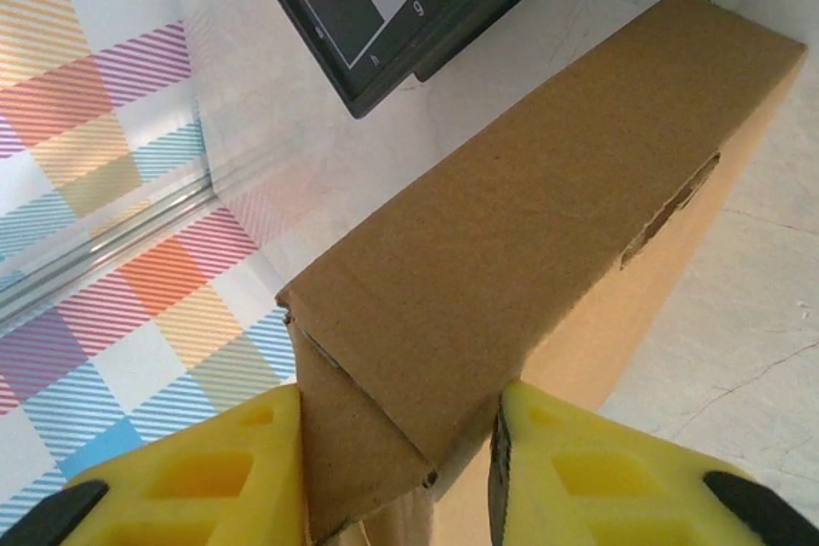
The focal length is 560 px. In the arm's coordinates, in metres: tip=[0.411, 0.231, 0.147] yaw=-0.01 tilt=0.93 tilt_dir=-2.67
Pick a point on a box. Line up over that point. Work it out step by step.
Box: at (528, 260)
Where the gripper would land: (720, 143)
Offset right in the picture ~ -0.003 m
Offset up in the picture ~ 0.013 m, ignoring height (the point only appears below the landing spot because of the viewpoint)
Picture right, in the arm's axes = (cos(yaw), sin(yaw)) = (cos(-0.01), sin(-0.01)) = (1.000, -0.010)
Picture up, in the arm's axes = (-sin(yaw), cos(yaw)) = (0.010, 1.000)
Move = offset right * picture right + offset up * picture up = -0.003 * (1.000, -0.010) + 0.013 * (0.010, 1.000) = (-0.003, 0.013) m
Target = tip + move = (0.411, 0.231) + (-0.003, 0.013) = (0.408, 0.244) m
Length of the move = sqrt((-0.003)**2 + 0.013**2) = 0.013 m
Lined up before the move (within 0.02 m)? 0.013 < 0.02, so yes
